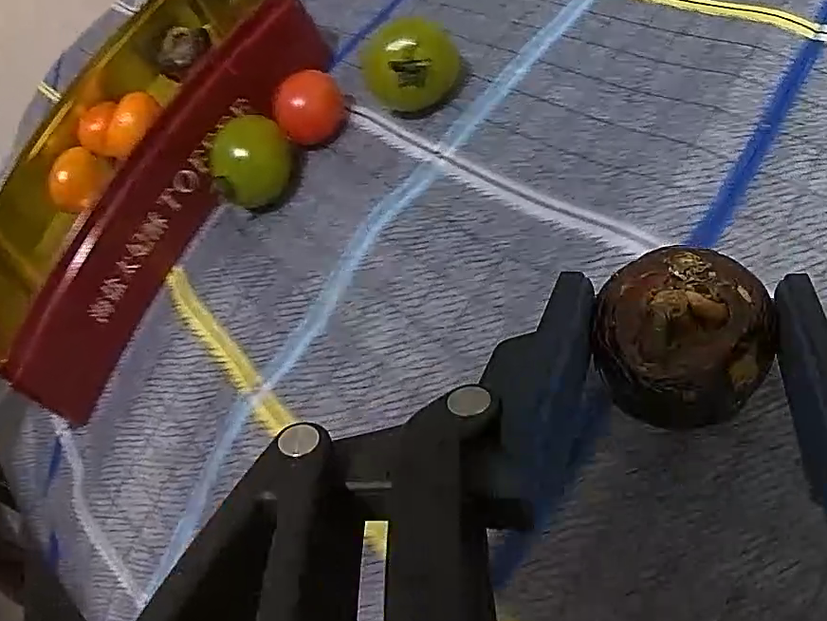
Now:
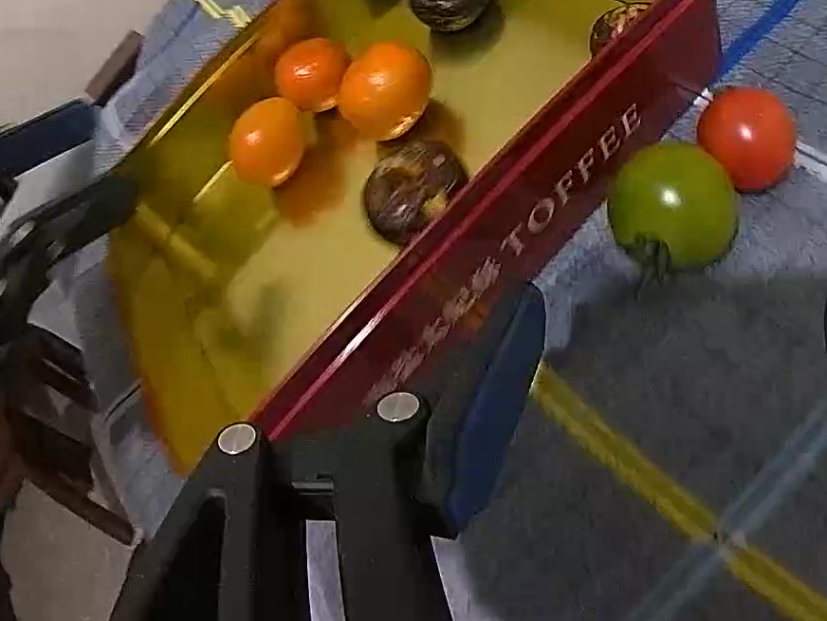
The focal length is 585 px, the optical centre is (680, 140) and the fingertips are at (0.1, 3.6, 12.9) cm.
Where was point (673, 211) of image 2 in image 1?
[241, 160]
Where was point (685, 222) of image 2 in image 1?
[240, 164]
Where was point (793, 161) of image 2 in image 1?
[346, 119]
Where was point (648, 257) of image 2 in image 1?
[228, 194]
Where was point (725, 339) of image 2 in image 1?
[280, 249]
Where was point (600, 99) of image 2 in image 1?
[206, 97]
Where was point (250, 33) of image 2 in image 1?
[63, 104]
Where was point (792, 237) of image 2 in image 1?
[330, 172]
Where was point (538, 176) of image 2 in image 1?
[172, 154]
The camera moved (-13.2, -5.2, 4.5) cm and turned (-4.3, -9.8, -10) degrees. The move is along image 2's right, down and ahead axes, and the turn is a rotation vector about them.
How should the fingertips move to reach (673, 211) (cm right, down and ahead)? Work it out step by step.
Match in image 1: (241, 160)
Lens distortion: too large to triangulate
Depth by eye ≈ 15.1 cm
Right of the camera = (x − centre x) × depth / focal length = (673 − 680) × 15.1 / 585 = -0.2 cm
Down from the camera = (y − centre y) × depth / focal length = (211 − 140) × 15.1 / 585 = 1.8 cm
From the fingertips = (right, down, depth) − fingertips = (-0.2, 1.8, 15.1) − (0.1, 3.6, 12.9) = (-0.3, -1.8, 2.2) cm
Between the fingers? no
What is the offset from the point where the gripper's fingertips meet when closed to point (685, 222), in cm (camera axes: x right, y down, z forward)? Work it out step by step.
Match in image 1: (240, 164)
Lens distortion: too large to triangulate
Depth by eye ≈ 15.1 cm
Right of the camera = (x − centre x) × depth / focal length = (685 − 680) × 15.1 / 585 = 0.1 cm
Down from the camera = (y − centre y) × depth / focal length = (222 − 140) × 15.1 / 585 = 2.1 cm
From the fingertips = (right, down, depth) − fingertips = (0.1, 2.1, 15.1) − (0.1, 3.6, 12.9) = (0.0, -1.5, 2.2) cm
Between the fingers? no
